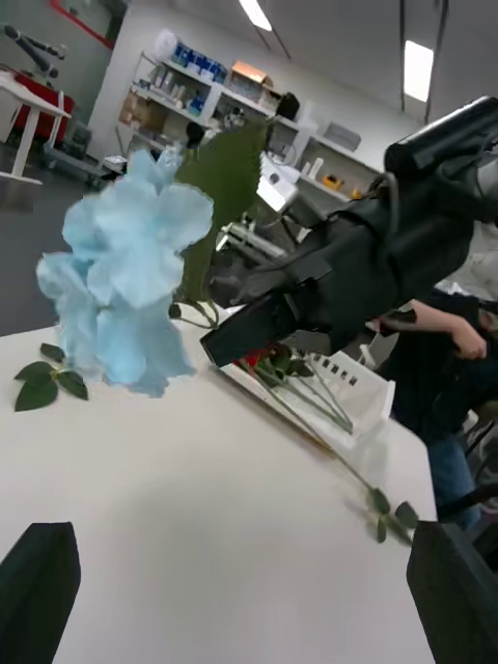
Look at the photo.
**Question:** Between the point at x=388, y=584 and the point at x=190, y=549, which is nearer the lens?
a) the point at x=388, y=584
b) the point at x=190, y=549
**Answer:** b

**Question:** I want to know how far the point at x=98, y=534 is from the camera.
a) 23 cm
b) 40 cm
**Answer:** b

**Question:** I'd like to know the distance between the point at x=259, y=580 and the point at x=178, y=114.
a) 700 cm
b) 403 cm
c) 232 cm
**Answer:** a

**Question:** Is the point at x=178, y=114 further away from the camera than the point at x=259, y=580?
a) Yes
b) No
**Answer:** a

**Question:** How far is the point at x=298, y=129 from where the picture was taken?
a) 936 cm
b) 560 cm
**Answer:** b

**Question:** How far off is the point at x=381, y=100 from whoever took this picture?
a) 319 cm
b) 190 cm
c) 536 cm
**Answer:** c

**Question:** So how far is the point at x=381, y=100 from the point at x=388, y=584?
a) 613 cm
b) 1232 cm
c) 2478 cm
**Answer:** a

